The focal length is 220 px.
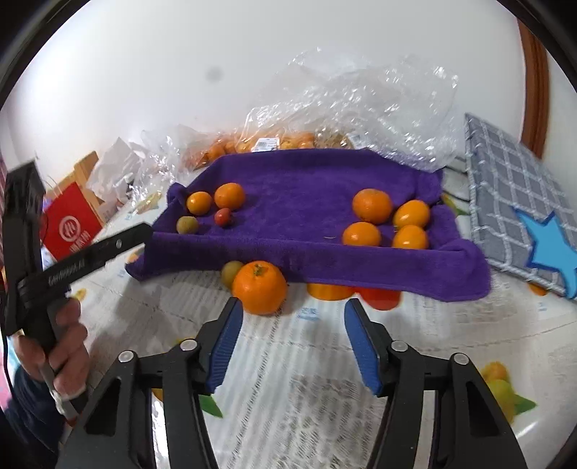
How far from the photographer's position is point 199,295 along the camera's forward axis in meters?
0.197

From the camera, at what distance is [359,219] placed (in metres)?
0.232

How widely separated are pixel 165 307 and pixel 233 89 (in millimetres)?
490

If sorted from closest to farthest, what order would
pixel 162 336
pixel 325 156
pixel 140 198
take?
pixel 162 336 < pixel 325 156 < pixel 140 198

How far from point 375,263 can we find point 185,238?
17.8cm

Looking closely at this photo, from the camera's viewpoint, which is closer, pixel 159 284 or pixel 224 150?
pixel 159 284

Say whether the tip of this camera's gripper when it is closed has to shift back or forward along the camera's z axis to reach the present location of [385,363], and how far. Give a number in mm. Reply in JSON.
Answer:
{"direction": "back", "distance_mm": 61}

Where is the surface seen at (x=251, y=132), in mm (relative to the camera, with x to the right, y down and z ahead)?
(-86, -238, 419)

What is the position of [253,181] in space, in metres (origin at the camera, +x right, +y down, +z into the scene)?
(-0.062, -0.101, 0.334)

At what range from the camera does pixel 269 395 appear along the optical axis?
0.412ft

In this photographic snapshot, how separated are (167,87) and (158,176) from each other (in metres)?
0.316

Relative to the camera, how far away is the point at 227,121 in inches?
18.94

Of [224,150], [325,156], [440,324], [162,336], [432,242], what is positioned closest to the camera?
[440,324]

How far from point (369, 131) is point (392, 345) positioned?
325 millimetres

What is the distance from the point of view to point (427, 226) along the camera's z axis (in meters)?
0.206

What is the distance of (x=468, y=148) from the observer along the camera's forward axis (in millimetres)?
254

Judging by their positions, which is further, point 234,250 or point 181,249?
point 181,249

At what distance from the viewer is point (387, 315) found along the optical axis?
157 millimetres

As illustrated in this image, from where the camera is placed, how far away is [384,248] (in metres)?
0.158

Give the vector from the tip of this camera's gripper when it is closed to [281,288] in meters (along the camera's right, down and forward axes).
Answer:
(-0.009, -0.005, 0.035)

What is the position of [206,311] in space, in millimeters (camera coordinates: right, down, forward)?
(-78, 59, 183)

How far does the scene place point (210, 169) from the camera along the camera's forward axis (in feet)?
1.087

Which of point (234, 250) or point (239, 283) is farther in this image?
point (234, 250)

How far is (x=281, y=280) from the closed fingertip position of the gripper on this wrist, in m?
0.039

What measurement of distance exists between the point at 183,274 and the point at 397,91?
1.261 feet

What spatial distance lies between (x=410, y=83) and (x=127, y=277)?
0.461 meters

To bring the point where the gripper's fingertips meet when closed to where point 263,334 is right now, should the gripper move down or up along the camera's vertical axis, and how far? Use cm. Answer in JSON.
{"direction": "down", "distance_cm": 3.2}
